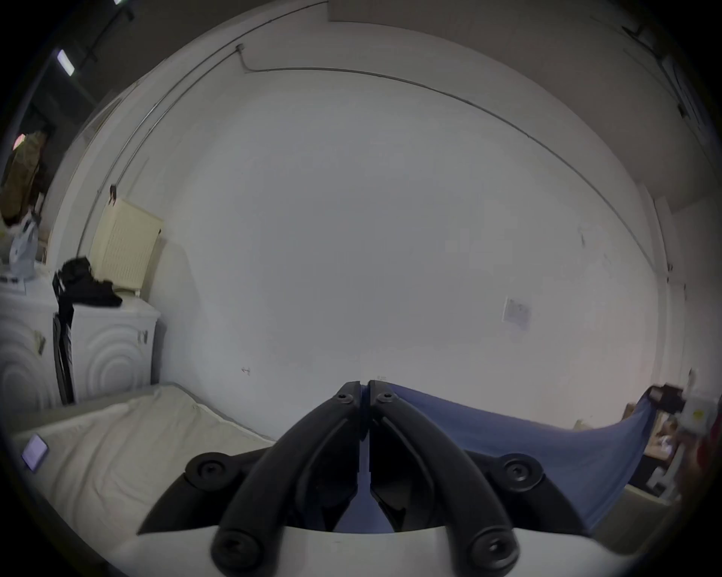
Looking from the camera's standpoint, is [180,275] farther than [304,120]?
No

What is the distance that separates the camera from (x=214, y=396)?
89.5cm

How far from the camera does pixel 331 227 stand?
102.6 cm

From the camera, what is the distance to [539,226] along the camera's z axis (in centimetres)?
109.8

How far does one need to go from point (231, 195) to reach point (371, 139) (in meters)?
0.909

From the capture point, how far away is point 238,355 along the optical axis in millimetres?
936

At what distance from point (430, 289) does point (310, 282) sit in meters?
0.575

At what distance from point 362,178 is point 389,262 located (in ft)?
1.610

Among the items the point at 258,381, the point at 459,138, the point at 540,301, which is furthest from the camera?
the point at 459,138

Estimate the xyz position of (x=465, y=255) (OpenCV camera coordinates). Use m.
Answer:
(0.550, -0.180, 1.037)

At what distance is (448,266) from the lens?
40.32 inches

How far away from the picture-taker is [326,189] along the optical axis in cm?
105.2

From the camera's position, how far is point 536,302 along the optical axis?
1.026 metres

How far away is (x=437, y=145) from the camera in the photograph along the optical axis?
1.126 meters

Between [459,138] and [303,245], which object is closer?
[303,245]

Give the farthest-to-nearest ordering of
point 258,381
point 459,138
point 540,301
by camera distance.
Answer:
point 459,138 → point 540,301 → point 258,381

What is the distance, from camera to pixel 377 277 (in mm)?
1002

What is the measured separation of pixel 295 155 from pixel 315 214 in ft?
1.453

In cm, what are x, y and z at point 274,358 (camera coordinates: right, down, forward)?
(-41.7, 33.2, 94.0)

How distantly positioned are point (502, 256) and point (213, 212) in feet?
5.627

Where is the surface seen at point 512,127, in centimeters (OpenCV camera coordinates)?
(137.1, -147.0, 124.1)

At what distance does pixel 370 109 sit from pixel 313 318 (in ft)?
4.664
